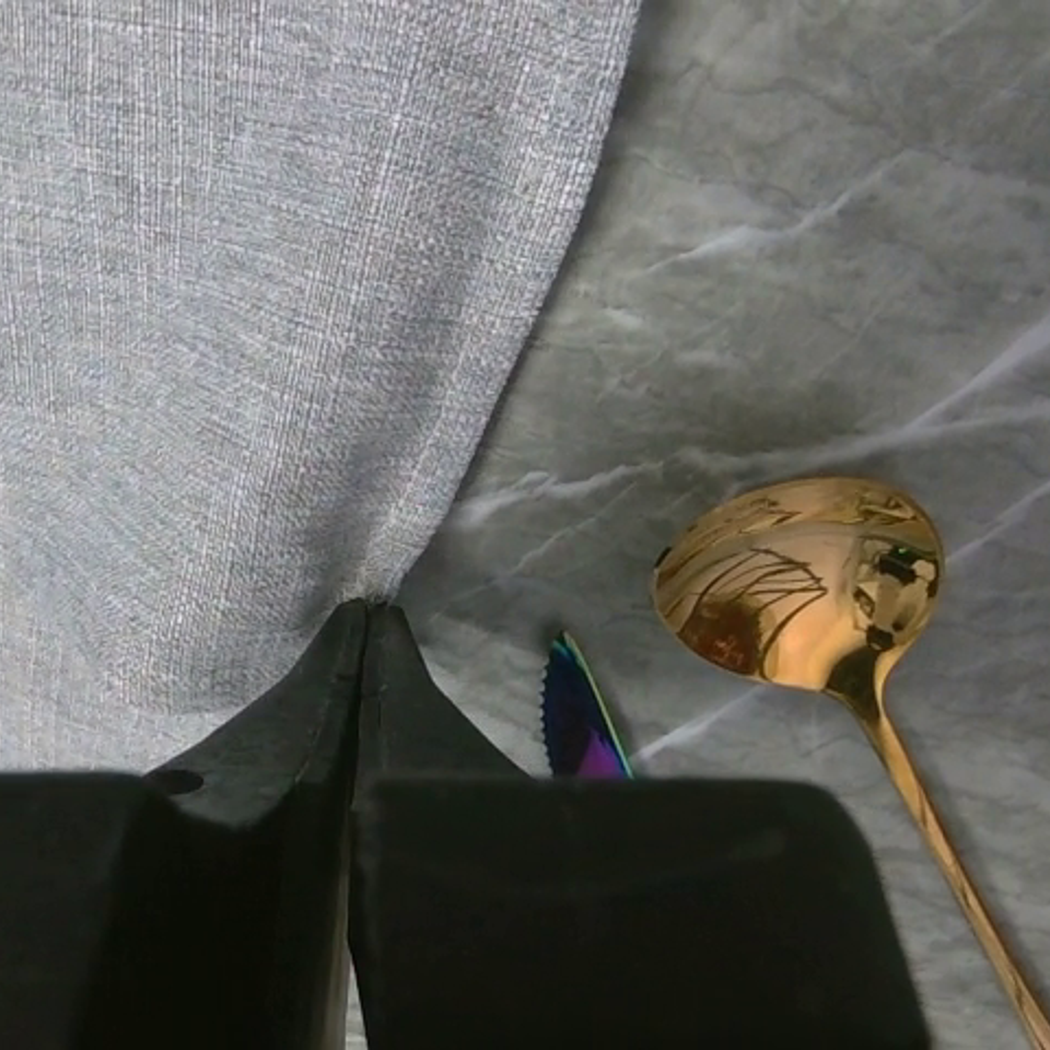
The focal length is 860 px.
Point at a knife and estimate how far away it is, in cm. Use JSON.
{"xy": [574, 731], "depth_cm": 16.1}
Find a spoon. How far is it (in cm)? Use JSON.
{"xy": [799, 572], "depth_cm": 11.2}
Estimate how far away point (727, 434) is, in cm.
13.2
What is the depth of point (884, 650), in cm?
13.5
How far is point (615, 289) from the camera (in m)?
0.126
